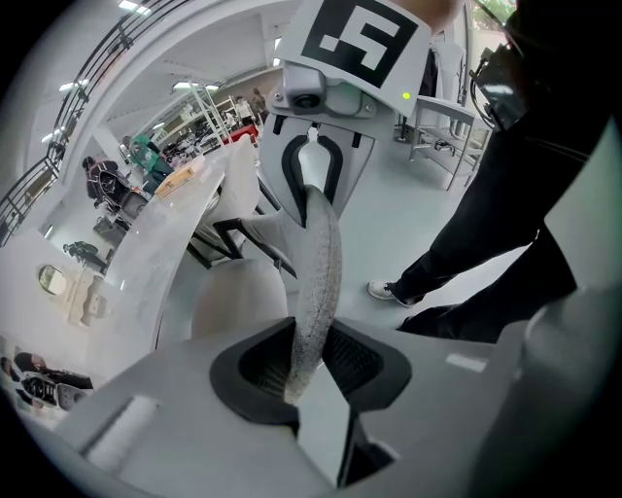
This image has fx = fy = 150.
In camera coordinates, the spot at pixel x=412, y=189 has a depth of 114 centimetres.
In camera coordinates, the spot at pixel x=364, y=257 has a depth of 94 centimetres.
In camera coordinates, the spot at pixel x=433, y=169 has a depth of 122 centimetres.
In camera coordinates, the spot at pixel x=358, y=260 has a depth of 95 centimetres.
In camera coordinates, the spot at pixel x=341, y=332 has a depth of 8 centimetres.
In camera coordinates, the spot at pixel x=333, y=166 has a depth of 12 centimetres.
